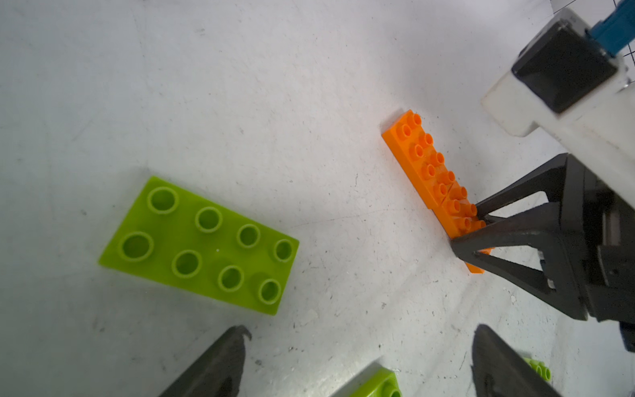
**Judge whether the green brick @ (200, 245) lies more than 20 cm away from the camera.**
No

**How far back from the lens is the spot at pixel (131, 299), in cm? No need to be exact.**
Maybe 10 cm.

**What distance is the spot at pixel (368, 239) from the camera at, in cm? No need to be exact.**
Its depth is about 16 cm.

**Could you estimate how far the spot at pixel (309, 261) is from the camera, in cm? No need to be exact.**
Its depth is about 14 cm.

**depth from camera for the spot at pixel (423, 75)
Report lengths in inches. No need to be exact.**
Its depth is about 9 in.

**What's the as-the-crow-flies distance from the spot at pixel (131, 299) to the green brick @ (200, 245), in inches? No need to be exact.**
I'd say 1 in.

